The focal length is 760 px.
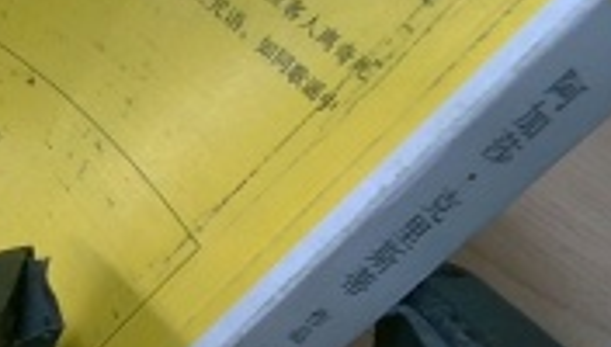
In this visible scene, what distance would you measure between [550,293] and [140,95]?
0.103 metres

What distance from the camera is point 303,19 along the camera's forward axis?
0.372 ft

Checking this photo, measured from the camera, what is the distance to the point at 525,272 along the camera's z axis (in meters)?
0.180

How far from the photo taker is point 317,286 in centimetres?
9.2

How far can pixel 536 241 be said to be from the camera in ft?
0.604

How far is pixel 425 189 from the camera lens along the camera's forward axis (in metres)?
0.089

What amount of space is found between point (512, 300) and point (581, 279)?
15 millimetres

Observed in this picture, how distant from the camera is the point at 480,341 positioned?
7.7cm

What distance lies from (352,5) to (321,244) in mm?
38

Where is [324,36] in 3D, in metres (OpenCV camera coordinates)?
(0.002, -0.019, 0.112)

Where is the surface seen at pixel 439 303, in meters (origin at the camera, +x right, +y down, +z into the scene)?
(0.014, 0.014, 0.085)

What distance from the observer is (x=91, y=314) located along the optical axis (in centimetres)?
11.0

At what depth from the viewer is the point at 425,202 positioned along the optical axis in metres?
0.090

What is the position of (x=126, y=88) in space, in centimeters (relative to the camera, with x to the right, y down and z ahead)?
(-2.9, -1.4, 12.3)

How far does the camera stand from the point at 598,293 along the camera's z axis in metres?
0.174
